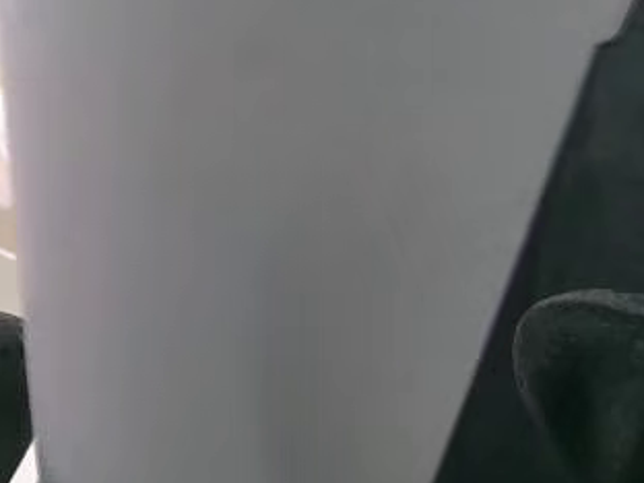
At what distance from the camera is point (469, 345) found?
0.211 ft

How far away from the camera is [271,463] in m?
0.060

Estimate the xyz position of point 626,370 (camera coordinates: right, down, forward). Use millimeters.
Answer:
(28, 12, 83)

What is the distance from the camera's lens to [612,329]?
0.286ft

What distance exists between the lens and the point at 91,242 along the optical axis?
0.055 metres

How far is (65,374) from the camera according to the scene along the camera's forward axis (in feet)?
0.201

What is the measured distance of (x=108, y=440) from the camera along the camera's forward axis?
6.1cm

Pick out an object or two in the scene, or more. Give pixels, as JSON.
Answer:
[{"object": "leg", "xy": [277, 219]}]

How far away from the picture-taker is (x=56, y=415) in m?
0.065

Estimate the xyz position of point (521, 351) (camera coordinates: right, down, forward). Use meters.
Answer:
(0.023, 0.013, 0.101)

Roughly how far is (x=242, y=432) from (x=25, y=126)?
0.085 feet

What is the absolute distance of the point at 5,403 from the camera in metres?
0.076

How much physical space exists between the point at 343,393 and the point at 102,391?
1.7 centimetres
